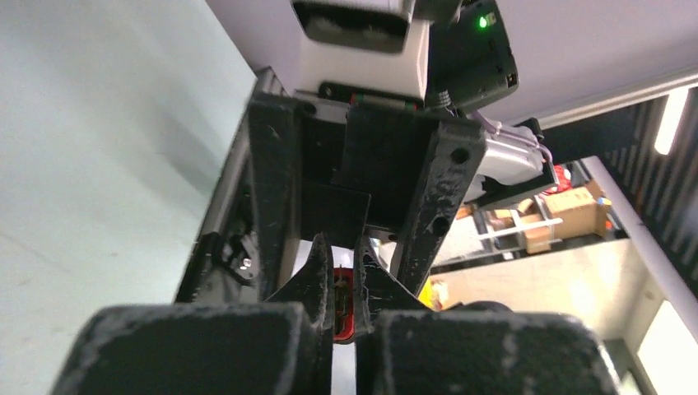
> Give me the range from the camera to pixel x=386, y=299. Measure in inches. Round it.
3 inches
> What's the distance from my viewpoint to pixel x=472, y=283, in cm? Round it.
440 centimeters
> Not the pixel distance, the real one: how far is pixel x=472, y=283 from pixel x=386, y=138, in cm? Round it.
463 centimeters
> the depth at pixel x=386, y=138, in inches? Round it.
6 inches
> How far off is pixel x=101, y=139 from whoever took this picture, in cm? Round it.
31 centimeters
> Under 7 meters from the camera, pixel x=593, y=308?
Yes
